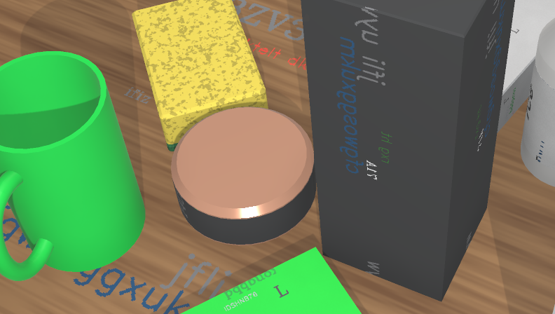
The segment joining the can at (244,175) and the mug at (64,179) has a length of 0.11 metres.
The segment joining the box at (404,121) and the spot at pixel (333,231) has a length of 0.12 metres.
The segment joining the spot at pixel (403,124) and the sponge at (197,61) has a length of 0.22 metres.
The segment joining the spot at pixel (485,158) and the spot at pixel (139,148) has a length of 0.23 metres.
